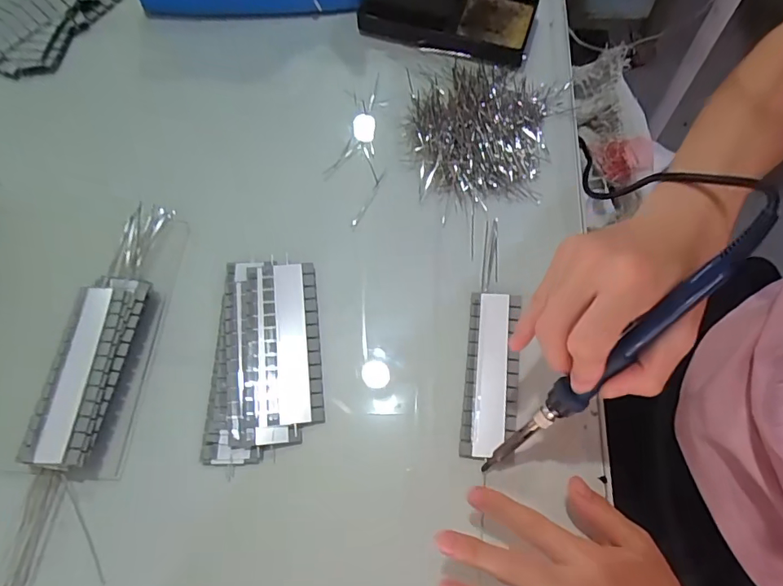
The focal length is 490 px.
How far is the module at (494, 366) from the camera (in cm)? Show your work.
Edge pixels: (497, 293), (485, 460)
True span ≈ 12.3 cm
Span in pixels = √((497 − 485)² + (460 − 293)²) = 167 px
Distance from the camera = focal length × true span ÷ span in pixels = 490 × 12.3 ÷ 167 = 36.1 cm
